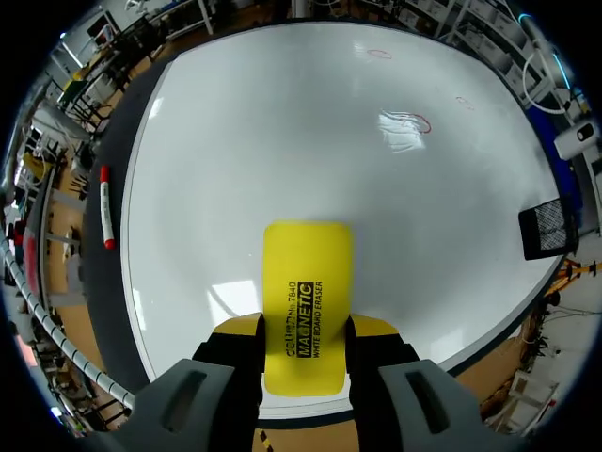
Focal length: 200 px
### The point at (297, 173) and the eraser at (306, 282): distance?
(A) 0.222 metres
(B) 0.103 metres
(B) 0.103 metres

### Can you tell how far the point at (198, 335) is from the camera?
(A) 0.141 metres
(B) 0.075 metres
(A) 0.141 metres

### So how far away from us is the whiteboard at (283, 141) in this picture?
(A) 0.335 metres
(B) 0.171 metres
(B) 0.171 metres

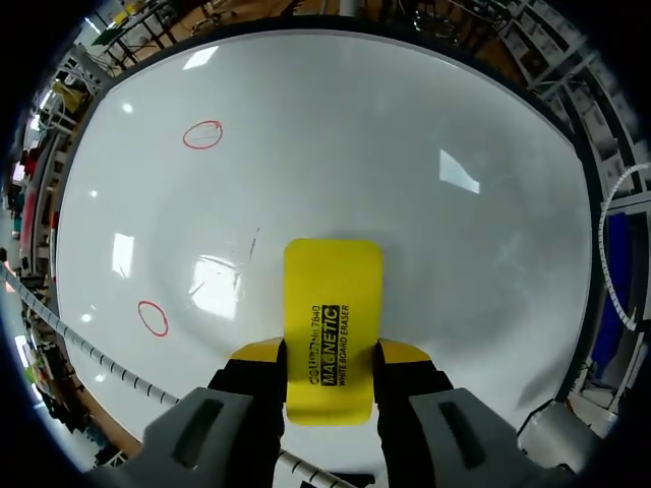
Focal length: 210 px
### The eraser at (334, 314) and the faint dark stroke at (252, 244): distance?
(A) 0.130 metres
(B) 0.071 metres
(B) 0.071 metres

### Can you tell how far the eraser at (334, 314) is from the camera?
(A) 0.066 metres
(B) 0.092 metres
(B) 0.092 metres

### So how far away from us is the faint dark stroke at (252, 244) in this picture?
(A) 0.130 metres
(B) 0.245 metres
(A) 0.130 metres

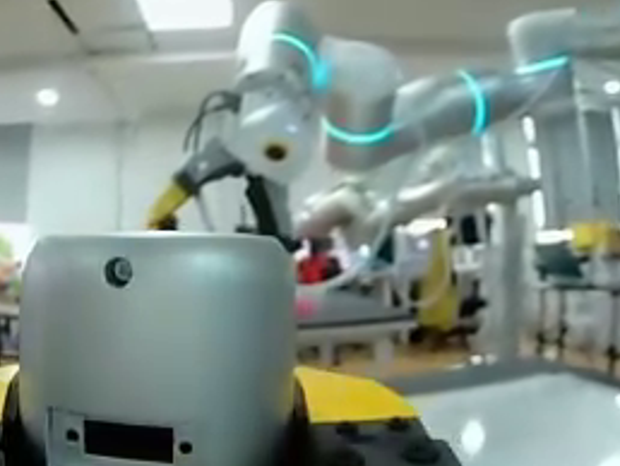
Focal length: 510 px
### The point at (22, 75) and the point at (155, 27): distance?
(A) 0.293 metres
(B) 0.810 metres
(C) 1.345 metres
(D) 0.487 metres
(C) 1.345 metres

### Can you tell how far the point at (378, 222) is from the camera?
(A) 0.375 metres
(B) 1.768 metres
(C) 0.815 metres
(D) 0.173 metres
(B) 1.768 metres

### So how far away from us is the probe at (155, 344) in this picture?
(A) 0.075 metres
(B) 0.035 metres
(A) 0.075 metres

